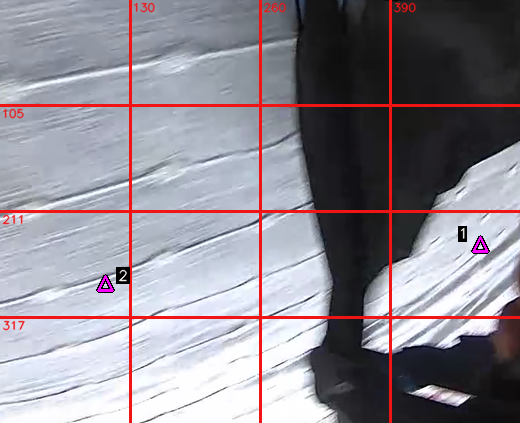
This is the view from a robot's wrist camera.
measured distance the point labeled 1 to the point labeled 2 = 0.479 metres
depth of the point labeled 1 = 0.647 metres
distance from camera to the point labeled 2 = 0.340 metres
